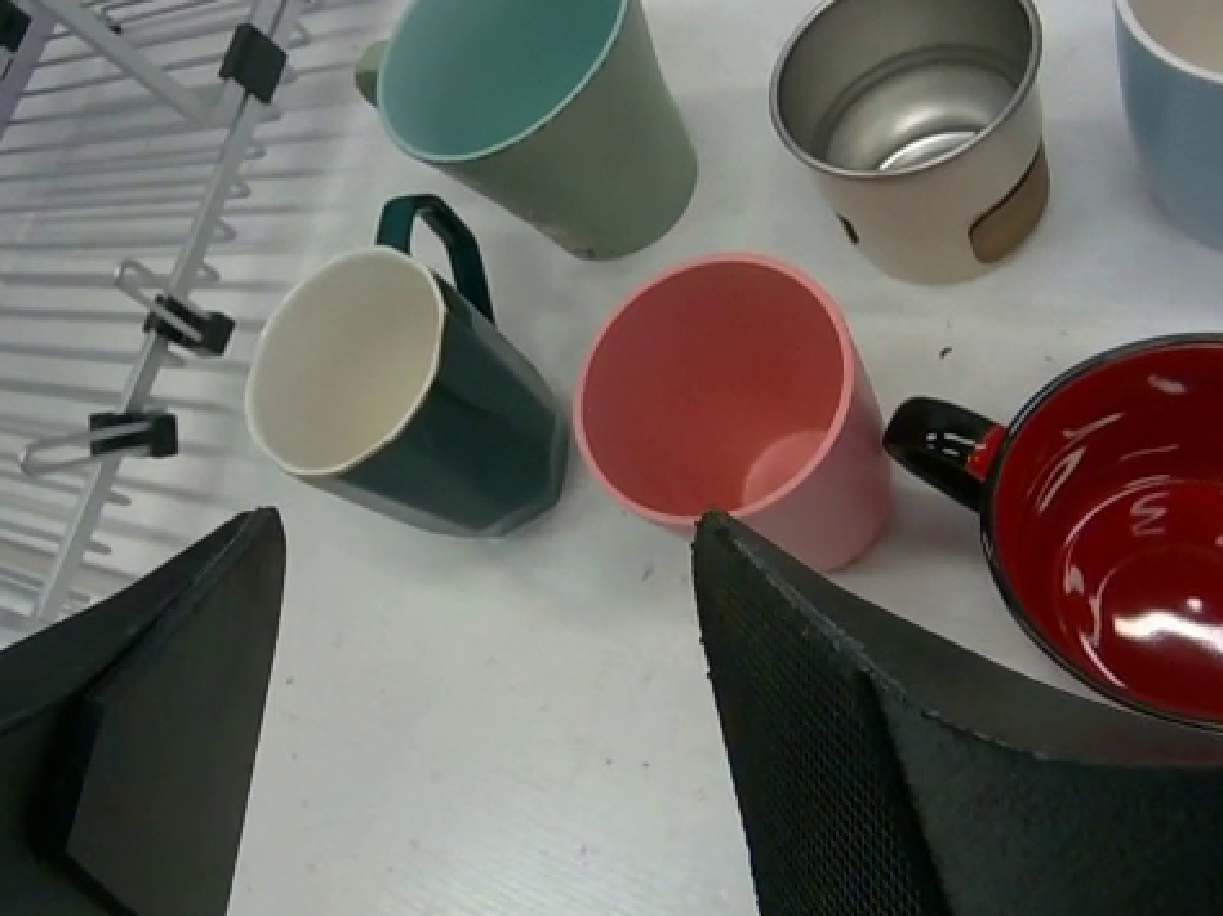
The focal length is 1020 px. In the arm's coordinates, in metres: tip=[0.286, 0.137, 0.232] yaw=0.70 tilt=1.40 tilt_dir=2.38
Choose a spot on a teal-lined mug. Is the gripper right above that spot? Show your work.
Teal-lined mug: pixel (514, 81)
Spot straight below the gripper: (863, 730)
Error right in the image ≈ -0.084 m
Error up in the image ≈ 0.260 m
Image right, in the arm's axes = (cos(yaw), sin(yaw)) = (cos(0.70), sin(0.70)) = (0.765, 0.644)
Image up, in the arm's axes = (-sin(yaw), cos(yaw)) = (-0.644, 0.765)
Move = error right * image right + error up * image up = -0.084 * (0.765, 0.644) + 0.260 * (-0.644, 0.765) = (-0.232, 0.145) m
Target = tip + move = (0.286, 0.137) + (-0.232, 0.145) = (0.054, 0.282) m
Length of the move = sqrt((-0.232)^2 + 0.145^2) = 0.274 m
Lined up (within 0.02 m)? 0.274 >= 0.02, so no
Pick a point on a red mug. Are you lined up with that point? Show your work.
Red mug: pixel (1133, 499)
Spot straight below the gripper: (863, 730)
Error right in the image ≈ 0.087 m
Error up in the image ≈ 0.043 m
Image right, in the arm's axes = (cos(yaw), sin(yaw)) = (cos(0.70), sin(0.70)) = (0.765, 0.644)
Image up, in the arm's axes = (-sin(yaw), cos(yaw)) = (-0.644, 0.765)
Move = error right * image right + error up * image up = 0.087 * (0.765, 0.644) + 0.043 * (-0.644, 0.765) = (0.039, 0.089) m
Target = tip + move = (0.286, 0.137) + (0.039, 0.089) = (0.325, 0.226) m
Length of the move = sqrt(0.039^2 + 0.089^2) = 0.097 m
Lined up (within 0.02 m)? 0.097 >= 0.02, so no
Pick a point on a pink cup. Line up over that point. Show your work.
Pink cup: pixel (726, 396)
Spot straight below the gripper: (863, 730)
Error right in the image ≈ -0.017 m
Error up in the image ≈ 0.101 m
Image right, in the arm's axes = (cos(yaw), sin(yaw)) = (cos(0.70), sin(0.70)) = (0.765, 0.644)
Image up, in the arm's axes = (-sin(yaw), cos(yaw)) = (-0.644, 0.765)
Move = error right * image right + error up * image up = -0.017 * (0.765, 0.644) + 0.101 * (-0.644, 0.765) = (-0.078, 0.066) m
Target = tip + move = (0.286, 0.137) + (-0.078, 0.066) = (0.208, 0.203) m
Length of the move = sqrt((-0.078)^2 + 0.066^2) = 0.102 m
Lined up before the move (within 0.02 m)? 0.102 >= 0.02, so no
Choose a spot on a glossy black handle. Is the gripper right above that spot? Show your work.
Glossy black handle: pixel (401, 210)
Spot straight below the gripper: (863, 730)
Error right in the image ≈ -0.109 m
Error up in the image ≈ 0.177 m
Image right, in the arm's axes = (cos(yaw), sin(yaw)) = (cos(0.70), sin(0.70)) = (0.765, 0.644)
Image up, in the arm's axes = (-sin(yaw), cos(yaw)) = (-0.644, 0.765)
Move = error right * image right + error up * image up = -0.109 * (0.765, 0.644) + 0.177 * (-0.644, 0.765) = (-0.197, 0.065) m
Target = tip + move = (0.286, 0.137) + (-0.197, 0.065) = (0.089, 0.202) m
Length of the move = sqrt((-0.197)^2 + 0.065^2) = 0.207 m
Lined up (within 0.02 m)? 0.207 >= 0.02, so no
